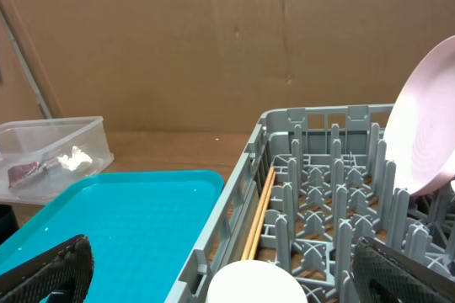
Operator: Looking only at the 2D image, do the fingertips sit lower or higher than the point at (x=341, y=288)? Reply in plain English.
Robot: In the 2D image, the fingertips appear higher than the point at (x=341, y=288).
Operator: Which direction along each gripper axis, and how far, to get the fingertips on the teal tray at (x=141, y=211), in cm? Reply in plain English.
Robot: The fingertips will meet the teal tray at (x=141, y=211) after a gripper-frame move of 13.0 centimetres to the left, 19.9 centimetres down and 28.3 centimetres forward.
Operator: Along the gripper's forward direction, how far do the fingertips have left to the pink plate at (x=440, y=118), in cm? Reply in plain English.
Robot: Around 22.3 centimetres to go.
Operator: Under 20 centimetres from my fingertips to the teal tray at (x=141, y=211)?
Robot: No.
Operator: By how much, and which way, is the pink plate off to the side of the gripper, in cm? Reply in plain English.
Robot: Approximately 24.5 centimetres to the right.
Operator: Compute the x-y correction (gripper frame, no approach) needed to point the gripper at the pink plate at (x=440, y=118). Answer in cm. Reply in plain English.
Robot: Shift 24.5 centimetres to the right and 2.2 centimetres down.
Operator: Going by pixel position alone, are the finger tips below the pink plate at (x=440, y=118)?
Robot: Yes.
